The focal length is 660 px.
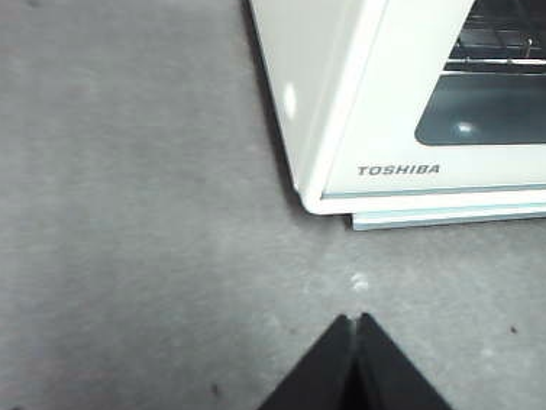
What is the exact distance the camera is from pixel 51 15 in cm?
40.3

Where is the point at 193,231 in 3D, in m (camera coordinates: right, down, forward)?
(-0.038, 0.012, 0.325)

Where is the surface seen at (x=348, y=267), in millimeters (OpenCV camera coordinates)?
(37, 31, 325)

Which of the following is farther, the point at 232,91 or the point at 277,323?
the point at 232,91

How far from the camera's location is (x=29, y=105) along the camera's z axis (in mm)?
358

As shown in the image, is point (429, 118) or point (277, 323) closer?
point (429, 118)

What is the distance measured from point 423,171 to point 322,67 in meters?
0.08

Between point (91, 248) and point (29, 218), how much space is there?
0.03m

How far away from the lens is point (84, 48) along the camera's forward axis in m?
0.39

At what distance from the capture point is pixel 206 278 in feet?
1.02

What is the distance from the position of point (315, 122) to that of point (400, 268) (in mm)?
96

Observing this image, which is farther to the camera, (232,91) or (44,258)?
(232,91)

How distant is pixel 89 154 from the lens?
1.130ft

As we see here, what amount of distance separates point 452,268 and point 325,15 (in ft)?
0.50

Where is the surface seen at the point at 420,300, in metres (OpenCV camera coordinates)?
(0.072, 0.047, 0.320)

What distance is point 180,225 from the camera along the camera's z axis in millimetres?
326

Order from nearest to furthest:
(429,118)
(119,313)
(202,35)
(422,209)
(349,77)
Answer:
(349,77), (429,118), (119,313), (422,209), (202,35)

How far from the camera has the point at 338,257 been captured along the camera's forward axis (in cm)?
32.8

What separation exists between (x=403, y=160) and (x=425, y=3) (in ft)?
0.29

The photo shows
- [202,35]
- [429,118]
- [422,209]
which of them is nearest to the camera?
[429,118]

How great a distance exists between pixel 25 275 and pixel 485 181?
0.21 meters

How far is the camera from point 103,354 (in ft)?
0.93

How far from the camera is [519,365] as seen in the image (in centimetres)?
30.5
